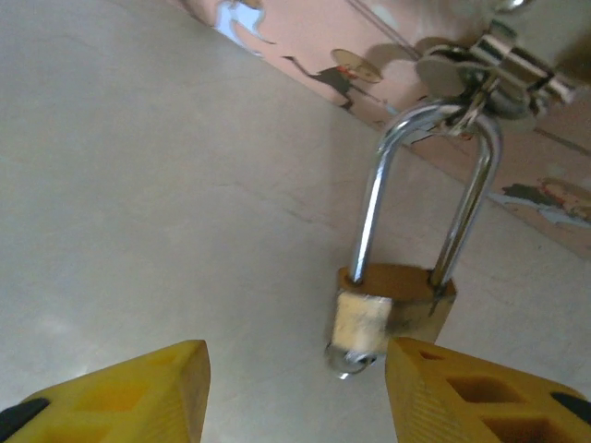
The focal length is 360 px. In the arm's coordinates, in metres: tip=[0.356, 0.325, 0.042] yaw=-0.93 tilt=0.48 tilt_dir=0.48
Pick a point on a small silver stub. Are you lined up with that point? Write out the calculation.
Small silver stub: pixel (349, 358)
Spot straight below the gripper: (290, 331)
Offset right in the picture ≈ 0.017 m
Offset up in the picture ≈ -0.005 m
Picture right, in the arm's axes = (cos(yaw), sin(yaw)) = (cos(-0.93), sin(-0.93)) = (0.598, -0.802)
Picture up, in the arm's axes = (-sin(yaw), cos(yaw)) = (0.802, 0.598)
Move = offset right × picture right + offset up × picture up = 0.017 × (0.598, -0.802) + (-0.005) × (0.802, 0.598) = (0.006, -0.017) m
Target = tip + move = (0.356, 0.325) + (0.006, -0.017) = (0.362, 0.308) m
Distance to move = √(0.006² + (-0.017)²) = 0.018 m
Lined up (within 0.02 m)? 0.018 < 0.02, so yes
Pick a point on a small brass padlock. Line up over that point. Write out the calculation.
Small brass padlock: pixel (391, 313)
Spot straight below the gripper: (290, 331)
Offset right in the picture ≈ 0.024 m
Offset up in the picture ≈ 0.012 m
Picture right, in the arm's axes = (cos(yaw), sin(yaw)) = (cos(-0.93), sin(-0.93)) = (0.598, -0.802)
Picture up, in the arm's axes = (-sin(yaw), cos(yaw)) = (0.802, 0.598)
Move = offset right × picture right + offset up × picture up = 0.024 × (0.598, -0.802) + 0.012 × (0.802, 0.598) = (0.024, -0.012) m
Target = tip + move = (0.356, 0.325) + (0.024, -0.012) = (0.380, 0.313) m
Distance to move = √(0.024² + (-0.012)²) = 0.027 m
Lined up before moving (within 0.02 m)? 0.027 ≥ 0.02, so no
